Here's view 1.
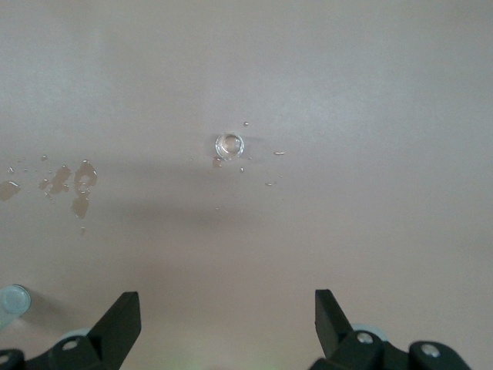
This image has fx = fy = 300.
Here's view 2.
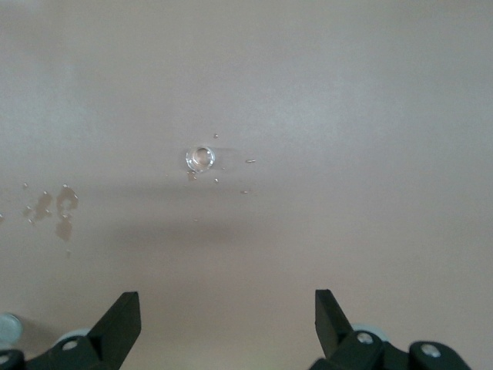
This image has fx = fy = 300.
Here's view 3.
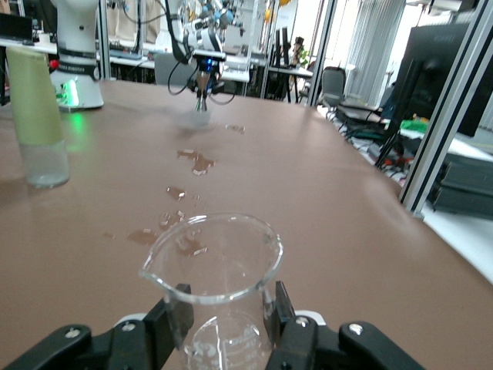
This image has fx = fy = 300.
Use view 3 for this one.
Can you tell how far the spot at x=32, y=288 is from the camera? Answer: 355mm or so.
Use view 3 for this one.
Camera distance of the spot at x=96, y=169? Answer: That's 657mm.
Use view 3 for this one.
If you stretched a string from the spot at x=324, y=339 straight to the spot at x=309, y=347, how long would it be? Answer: Estimated: 18mm.
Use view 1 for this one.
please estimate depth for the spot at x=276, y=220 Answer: 625mm from the camera.
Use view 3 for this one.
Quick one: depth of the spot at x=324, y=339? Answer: Close to 112mm.
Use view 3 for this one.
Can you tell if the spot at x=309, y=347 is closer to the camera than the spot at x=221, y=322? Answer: yes
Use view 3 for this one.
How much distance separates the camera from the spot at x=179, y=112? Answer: Around 1202mm.
